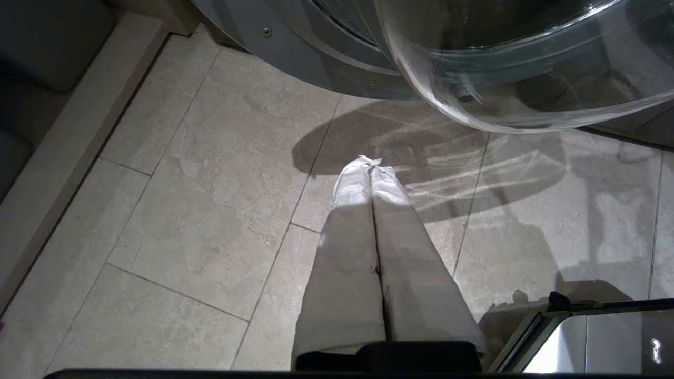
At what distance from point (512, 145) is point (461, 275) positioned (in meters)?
0.296

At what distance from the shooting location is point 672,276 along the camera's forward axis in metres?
0.616

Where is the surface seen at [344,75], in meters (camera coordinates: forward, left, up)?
(0.340, -0.008, 0.119)

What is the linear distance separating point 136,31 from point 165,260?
0.576m

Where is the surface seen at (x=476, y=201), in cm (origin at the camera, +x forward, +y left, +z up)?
(68.8, -28.2, -1.2)

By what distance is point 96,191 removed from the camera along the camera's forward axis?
0.767 m

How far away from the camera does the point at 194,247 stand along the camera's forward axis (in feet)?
2.321

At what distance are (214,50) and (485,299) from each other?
0.832 m

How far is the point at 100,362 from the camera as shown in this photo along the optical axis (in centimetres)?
67.3

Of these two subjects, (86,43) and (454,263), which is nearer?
(454,263)

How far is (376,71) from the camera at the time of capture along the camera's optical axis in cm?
33.9

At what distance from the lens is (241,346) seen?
641 mm

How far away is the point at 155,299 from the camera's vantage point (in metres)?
0.683

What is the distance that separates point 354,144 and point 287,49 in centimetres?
46.1

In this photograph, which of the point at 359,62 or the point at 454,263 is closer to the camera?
the point at 359,62

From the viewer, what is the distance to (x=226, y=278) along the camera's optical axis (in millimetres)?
682

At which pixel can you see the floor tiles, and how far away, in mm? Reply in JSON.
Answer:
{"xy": [200, 221], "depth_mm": 722}

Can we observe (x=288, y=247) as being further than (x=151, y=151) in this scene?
No
